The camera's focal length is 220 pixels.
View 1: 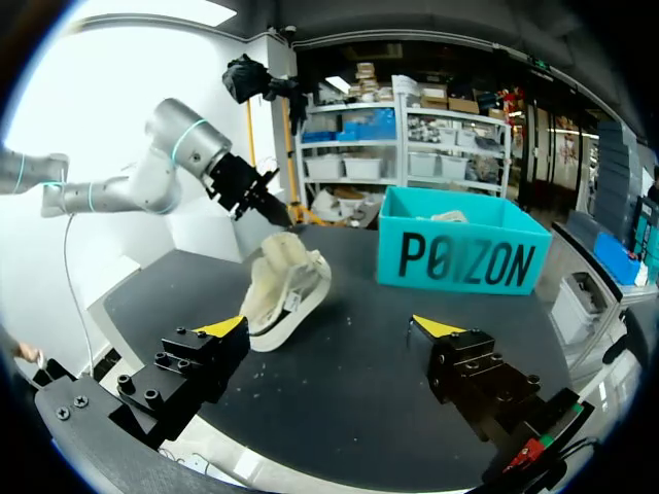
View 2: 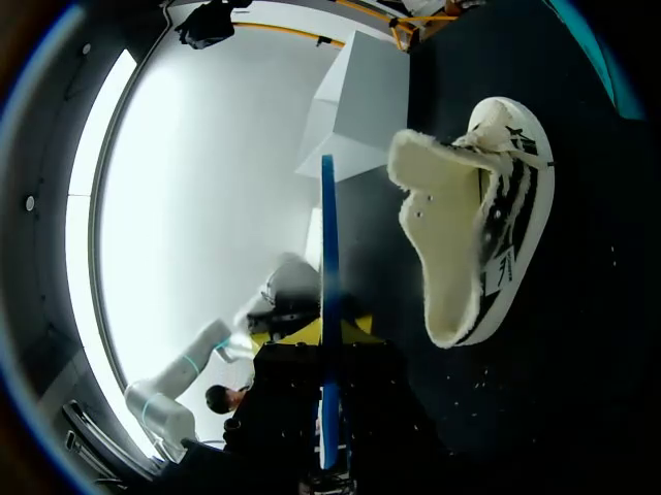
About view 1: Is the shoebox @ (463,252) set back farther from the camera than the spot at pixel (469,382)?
Yep.
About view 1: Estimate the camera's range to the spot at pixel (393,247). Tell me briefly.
About 41.9 centimetres.
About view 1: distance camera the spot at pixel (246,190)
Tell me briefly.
Depth: 36.7 centimetres.
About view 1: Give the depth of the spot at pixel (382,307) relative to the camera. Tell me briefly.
I'd estimate 40.1 centimetres.
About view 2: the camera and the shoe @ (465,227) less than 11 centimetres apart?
Nope.
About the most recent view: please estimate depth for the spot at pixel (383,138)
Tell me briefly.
Close to 35.0 centimetres.
